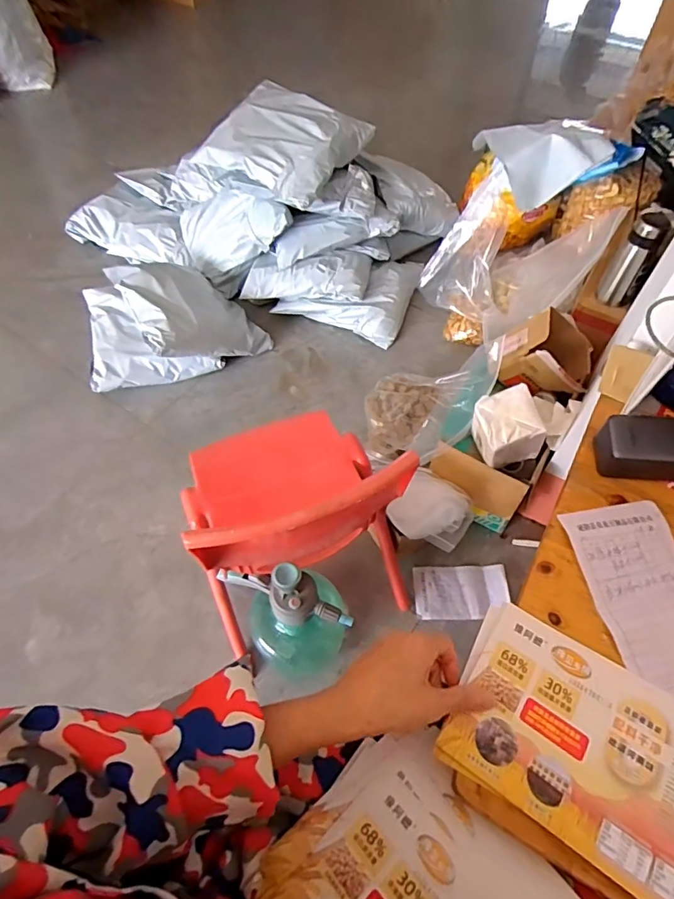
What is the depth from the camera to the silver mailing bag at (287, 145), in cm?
121.2
